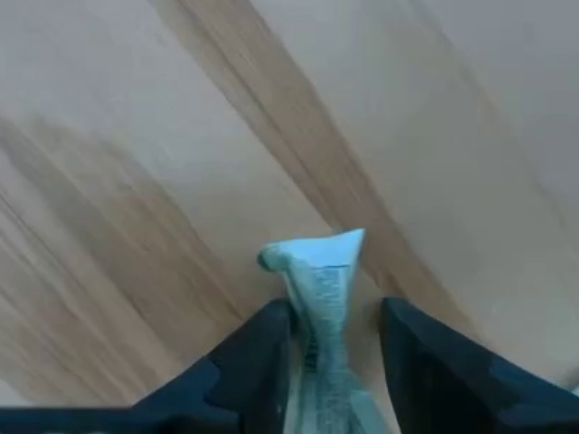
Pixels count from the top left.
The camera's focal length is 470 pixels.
depth to point (552, 51) - 9.4 centimeters
point (365, 407) z-depth - 10.5 centimeters
point (232, 48) distance from viewpoint - 9.5 centimeters
camera-to-point (183, 315) distance - 10.5 centimeters
range to point (171, 282) - 10.4 centimeters
distance camera to point (385, 393) - 10.9 centimeters
